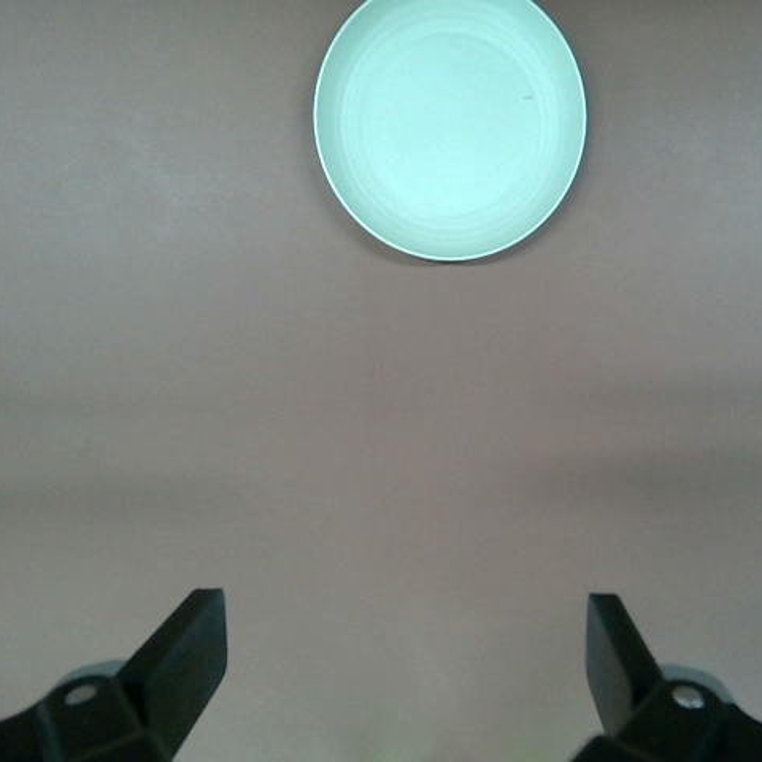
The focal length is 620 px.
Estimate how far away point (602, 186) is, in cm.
54.2
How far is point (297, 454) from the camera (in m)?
0.587
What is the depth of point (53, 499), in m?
0.591
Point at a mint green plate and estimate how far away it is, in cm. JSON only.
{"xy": [451, 107], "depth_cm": 52.3}
